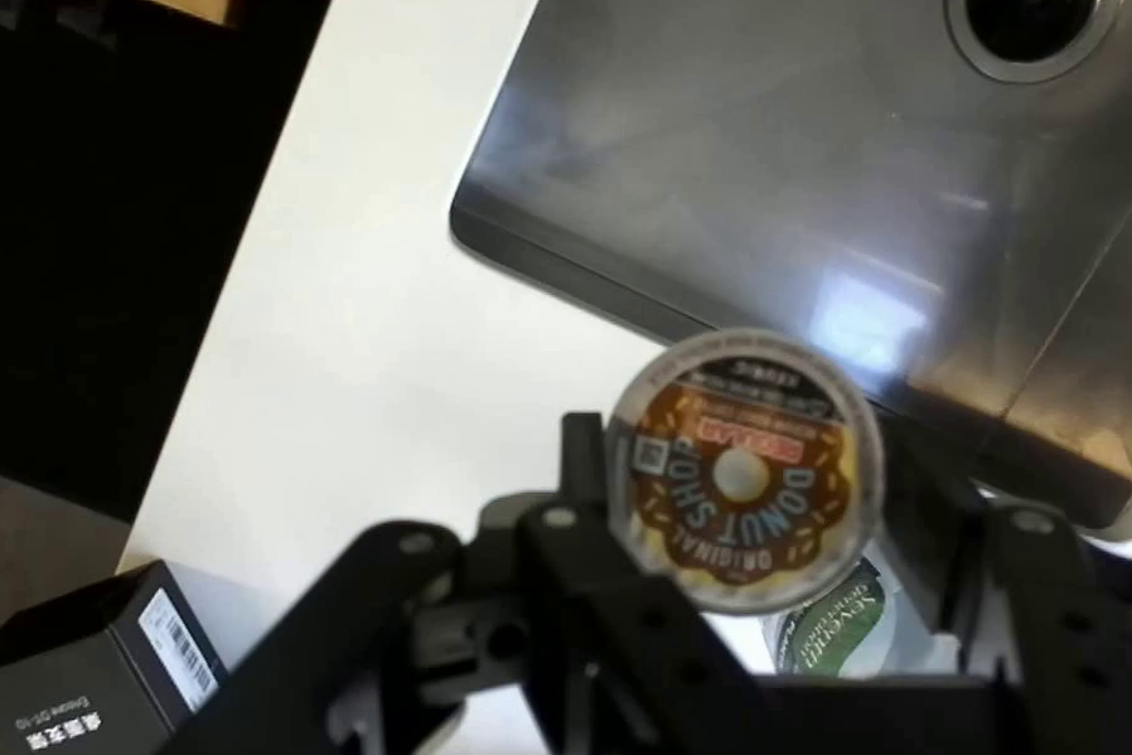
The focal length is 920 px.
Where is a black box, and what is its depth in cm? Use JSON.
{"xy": [92, 673], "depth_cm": 41.6}
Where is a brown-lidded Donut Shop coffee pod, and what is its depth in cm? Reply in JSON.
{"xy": [743, 434], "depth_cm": 16.0}
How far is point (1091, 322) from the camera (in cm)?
64.2
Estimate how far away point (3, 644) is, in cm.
44.2
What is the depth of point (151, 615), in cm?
44.4
